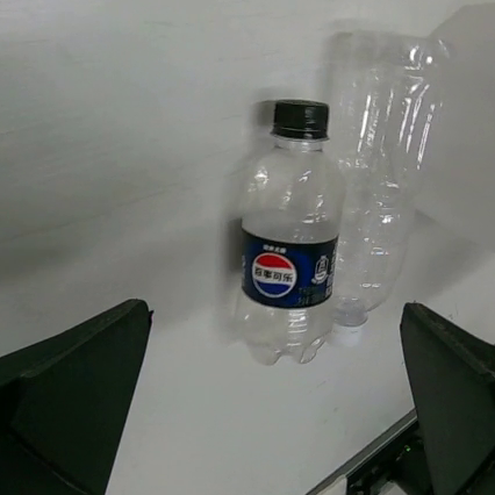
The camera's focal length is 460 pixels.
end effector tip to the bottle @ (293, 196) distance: 11.1 centimeters
